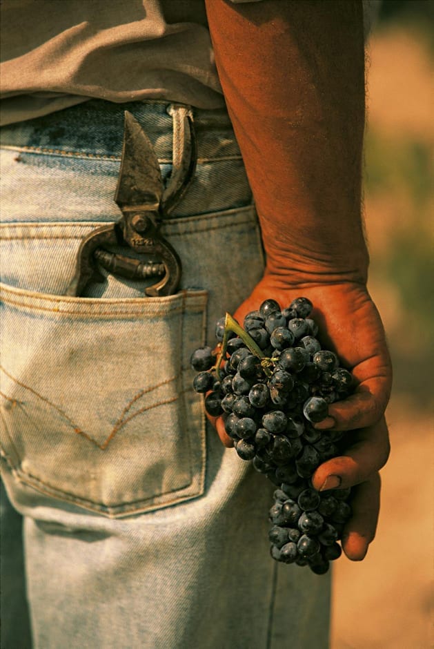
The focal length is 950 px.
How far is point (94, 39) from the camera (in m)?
0.67
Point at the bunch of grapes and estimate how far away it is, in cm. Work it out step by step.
Location: (282, 420)
Opposite edges: (253, 312), (321, 573)
Apparent size = √((321 − 253)² + (573 − 312)²) = 270 px
Physical size ≈ 18.7 cm
Distance = focal length × physical size / apparent size = 950 × 18.7 / 270 = 65.8 cm
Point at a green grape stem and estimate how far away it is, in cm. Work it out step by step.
Location: (245, 340)
Opposite edges: (224, 329), (270, 371)
Apparent size = √((270 − 224)² + (371 − 329)²) = 62 px
Physical size ≈ 4.2 cm
Distance = focal length × physical size / apparent size = 950 × 4.2 / 62 = 64.4 cm
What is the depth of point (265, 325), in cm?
66.3
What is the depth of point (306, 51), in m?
0.60
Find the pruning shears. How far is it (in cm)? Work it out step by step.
Location: (140, 215)
Opposite edges: (81, 294), (185, 112)
Apparent size = √((185 − 81)² + (294 − 112)²) = 210 px
Physical size ≈ 15.0 cm
Distance = focal length × physical size / apparent size = 950 × 15.0 / 210 = 67.9 cm
